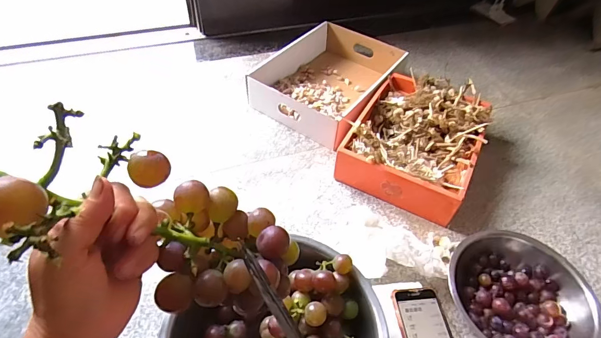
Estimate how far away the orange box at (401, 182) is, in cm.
96.4
